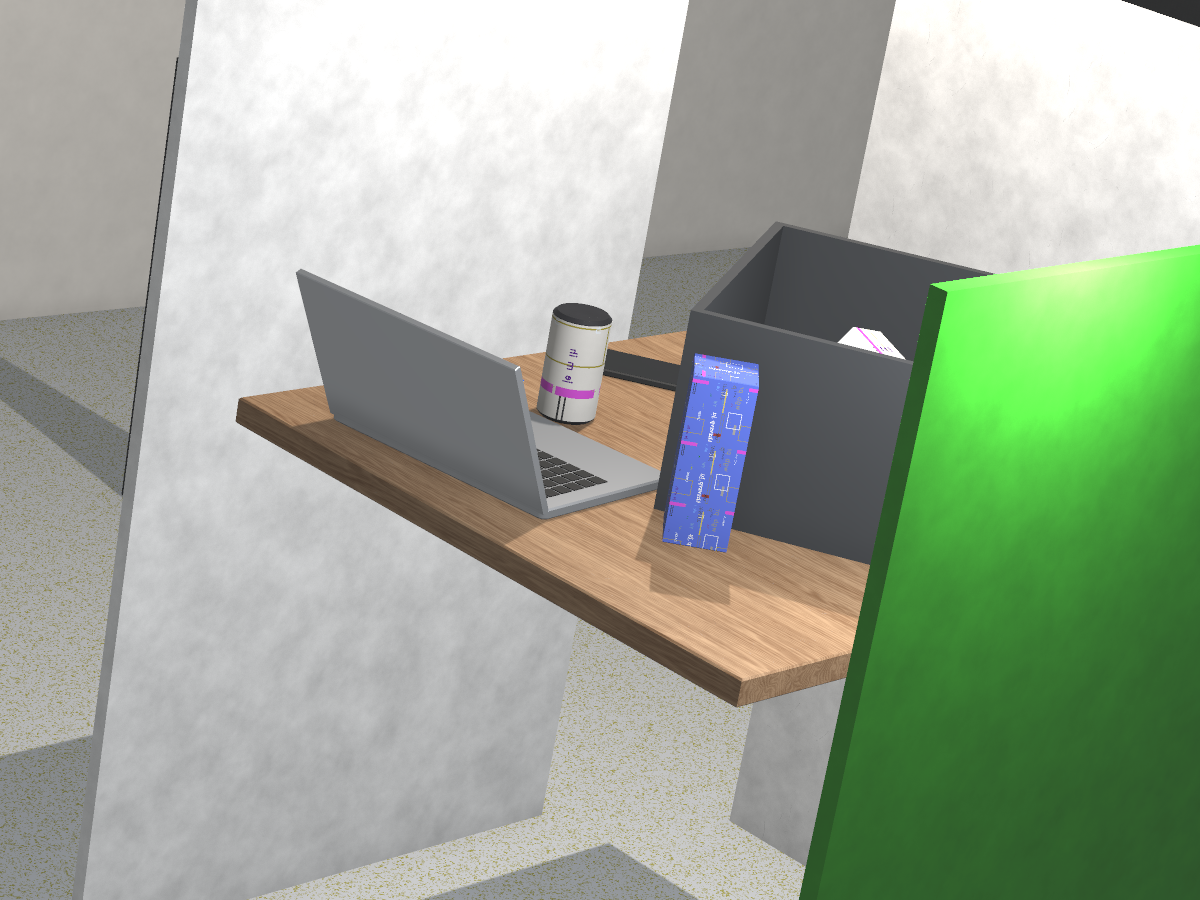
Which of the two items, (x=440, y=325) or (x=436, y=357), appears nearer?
(x=436, y=357)

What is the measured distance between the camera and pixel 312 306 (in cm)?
336.4

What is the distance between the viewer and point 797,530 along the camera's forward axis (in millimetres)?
3347

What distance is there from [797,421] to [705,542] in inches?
6.12

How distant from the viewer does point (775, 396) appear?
331.1cm

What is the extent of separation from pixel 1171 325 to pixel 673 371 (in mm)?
879

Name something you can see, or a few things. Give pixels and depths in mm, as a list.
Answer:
- can [574,363]: 3552 mm

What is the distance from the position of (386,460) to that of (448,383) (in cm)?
15.4

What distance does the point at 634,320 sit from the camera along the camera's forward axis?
6.45 m

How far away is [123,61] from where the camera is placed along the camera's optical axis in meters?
5.79

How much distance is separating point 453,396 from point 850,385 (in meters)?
0.40

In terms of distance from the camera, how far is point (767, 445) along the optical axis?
332.9cm

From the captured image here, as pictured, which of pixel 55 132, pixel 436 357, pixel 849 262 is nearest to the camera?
pixel 436 357

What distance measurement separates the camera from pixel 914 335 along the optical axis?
3.66 metres

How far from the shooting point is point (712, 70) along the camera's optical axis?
22.290ft

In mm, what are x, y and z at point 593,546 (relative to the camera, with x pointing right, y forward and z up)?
(-7, 3257, -97)

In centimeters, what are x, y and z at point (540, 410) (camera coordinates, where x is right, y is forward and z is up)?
(-6.6, 358.8, 4.4)

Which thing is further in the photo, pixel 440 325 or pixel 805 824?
pixel 805 824
